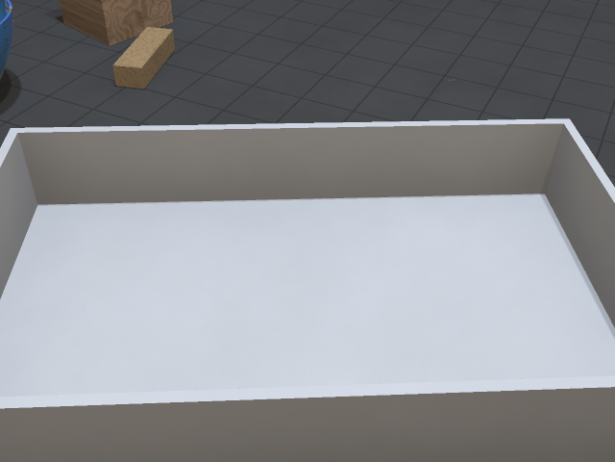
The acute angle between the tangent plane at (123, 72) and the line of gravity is 0°.
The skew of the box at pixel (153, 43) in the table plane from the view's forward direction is 10°.
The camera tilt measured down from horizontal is 39°.
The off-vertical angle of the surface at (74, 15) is 0°.
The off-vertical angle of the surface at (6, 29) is 10°.
